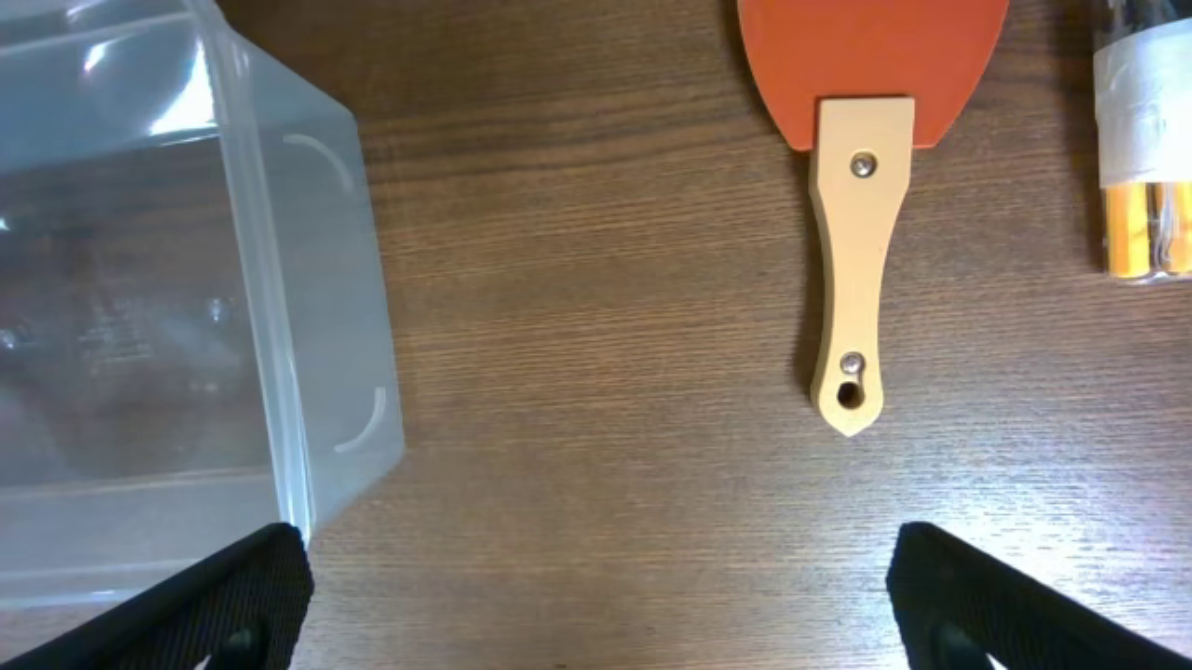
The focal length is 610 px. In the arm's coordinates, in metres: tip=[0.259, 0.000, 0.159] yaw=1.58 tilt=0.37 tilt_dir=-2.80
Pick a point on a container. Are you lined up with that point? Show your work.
Container: pixel (200, 412)
Going straight down, the gripper lands at: (642, 382)
Error right in the image ≈ -0.217 m
Error up in the image ≈ -0.021 m
Image right, in the arm's axes = (cos(yaw), sin(yaw)) = (cos(1.58), sin(1.58)) = (-0.009, 1.000)
Image up, in the arm's axes = (-sin(yaw), cos(yaw)) = (-1.000, -0.009)
Move = error right × image right + error up × image up = -0.217 × (-0.009, 1.000) + (-0.021) × (-1.000, -0.009) = (0.023, -0.217) m
Goal = tip + move = (0.259, 0.000) + (0.023, -0.217) = (0.282, -0.217) m
Distance to move = √(0.023² + (-0.217)²) = 0.218 m
Lined up (within 0.02 m)? 0.218 ≥ 0.02, so no
